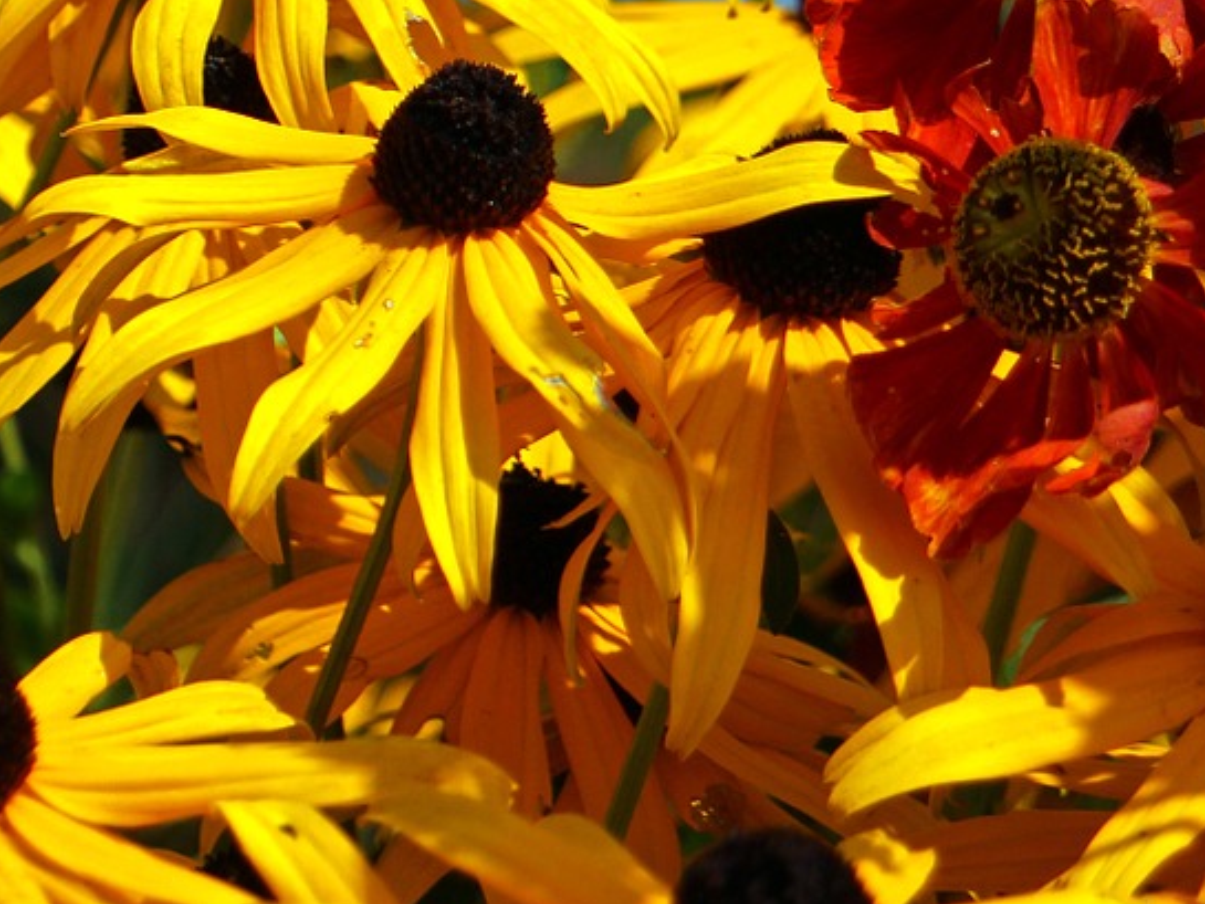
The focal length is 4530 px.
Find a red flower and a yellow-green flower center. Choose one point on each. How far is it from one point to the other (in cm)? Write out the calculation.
Red flower: pixel (1099, 268), depth ≈ 35.5 cm
Yellow-green flower center: pixel (1053, 239), depth ≈ 35.3 cm
Gap across the image ≈ 0.5 cm
Depth gap = 35.5 - 35.3 = 0.2 cm
Total distance = sqrt(gap across the image^2 + depth gap^2) = sqrt(0.5^2 + 0.2^2) = 0.5 cm
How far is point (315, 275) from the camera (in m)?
0.367
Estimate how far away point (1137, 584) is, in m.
0.365
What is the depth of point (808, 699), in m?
0.381
